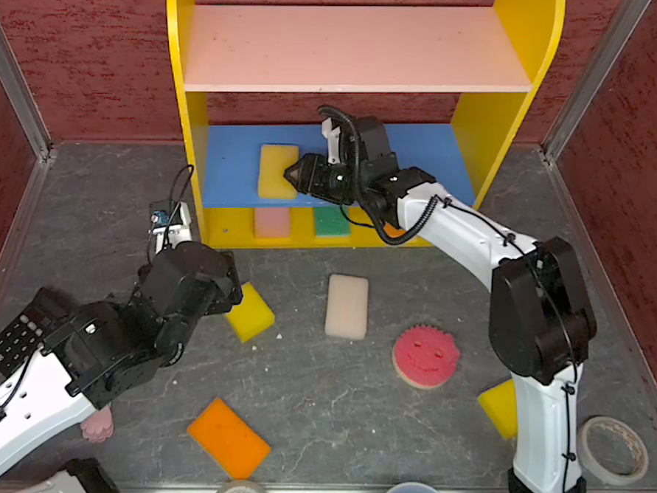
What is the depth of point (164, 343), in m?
0.534
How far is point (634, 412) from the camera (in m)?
0.867
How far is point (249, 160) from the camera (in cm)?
101.0
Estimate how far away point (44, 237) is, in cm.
107.2
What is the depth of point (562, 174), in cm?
126.0
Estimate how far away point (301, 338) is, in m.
0.938
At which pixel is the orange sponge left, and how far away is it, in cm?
(217, 427), 82.4 cm
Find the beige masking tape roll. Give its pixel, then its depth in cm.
(607, 450), 82.4 cm
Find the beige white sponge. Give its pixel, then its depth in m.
(347, 304), 0.958 m
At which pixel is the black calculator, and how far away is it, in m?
(38, 313), 0.939 m
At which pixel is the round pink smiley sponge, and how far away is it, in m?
(425, 357), 0.883 m
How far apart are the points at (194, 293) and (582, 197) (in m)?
1.003
